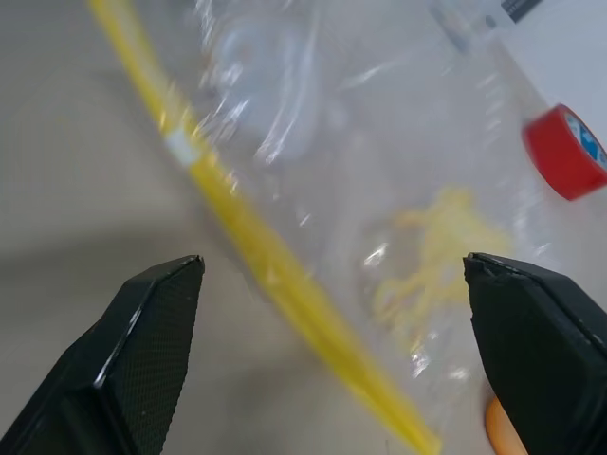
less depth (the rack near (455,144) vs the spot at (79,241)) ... rack not found
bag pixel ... (380,191)
